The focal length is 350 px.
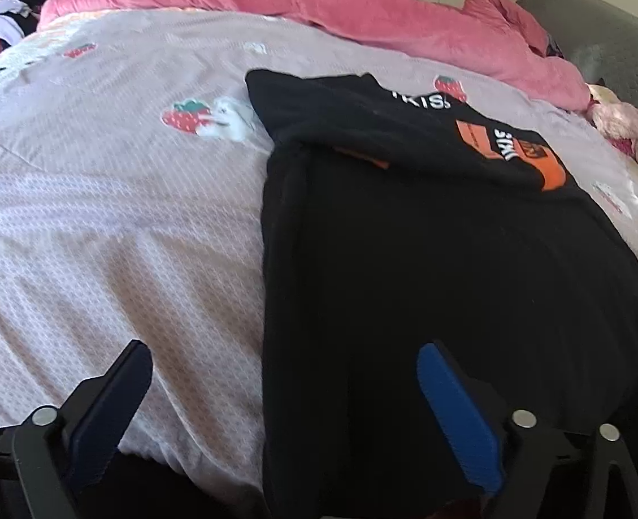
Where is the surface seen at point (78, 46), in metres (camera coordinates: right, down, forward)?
(-0.371, -0.341, 0.375)

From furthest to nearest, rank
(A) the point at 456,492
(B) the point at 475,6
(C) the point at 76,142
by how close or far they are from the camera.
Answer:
(B) the point at 475,6 → (C) the point at 76,142 → (A) the point at 456,492

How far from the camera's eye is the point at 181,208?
0.195 metres

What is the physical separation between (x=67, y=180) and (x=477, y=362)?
279 millimetres

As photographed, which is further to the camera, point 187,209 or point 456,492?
point 187,209

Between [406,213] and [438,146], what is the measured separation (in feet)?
0.319

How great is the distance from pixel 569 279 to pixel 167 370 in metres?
0.278

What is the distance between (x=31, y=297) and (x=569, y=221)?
0.430 m

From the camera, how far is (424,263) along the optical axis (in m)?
0.200

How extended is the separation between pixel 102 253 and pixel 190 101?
8.17 inches

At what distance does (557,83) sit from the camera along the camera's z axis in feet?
2.046

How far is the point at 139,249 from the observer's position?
0.550 ft

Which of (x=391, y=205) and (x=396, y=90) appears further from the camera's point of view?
(x=396, y=90)

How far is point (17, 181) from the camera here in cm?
17.8

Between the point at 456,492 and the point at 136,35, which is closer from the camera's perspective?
the point at 456,492

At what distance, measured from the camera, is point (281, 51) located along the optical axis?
432mm

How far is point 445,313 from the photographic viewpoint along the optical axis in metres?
0.182

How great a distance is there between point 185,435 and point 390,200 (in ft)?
0.616

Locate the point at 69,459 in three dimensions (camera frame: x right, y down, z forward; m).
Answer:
(-0.054, 0.046, 0.053)

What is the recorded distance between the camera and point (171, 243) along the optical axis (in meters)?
0.175

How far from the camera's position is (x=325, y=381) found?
0.467 ft

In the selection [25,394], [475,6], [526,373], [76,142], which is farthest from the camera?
[475,6]

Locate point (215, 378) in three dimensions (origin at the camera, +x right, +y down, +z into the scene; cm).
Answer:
(-4.4, 5.2, 14.1)
